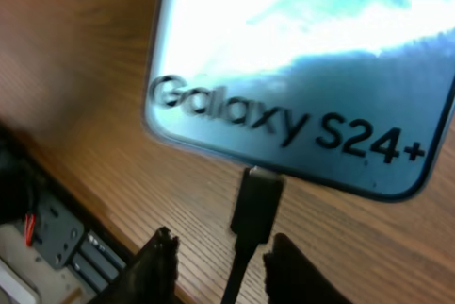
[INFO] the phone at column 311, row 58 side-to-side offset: Right by 20 millimeters
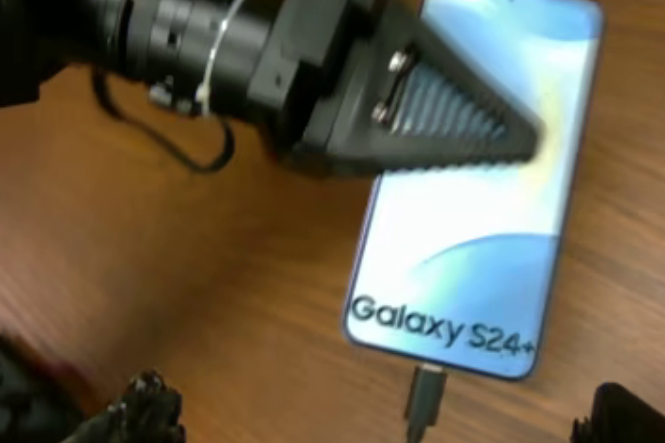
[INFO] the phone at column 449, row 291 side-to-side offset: Right by 20 millimeters
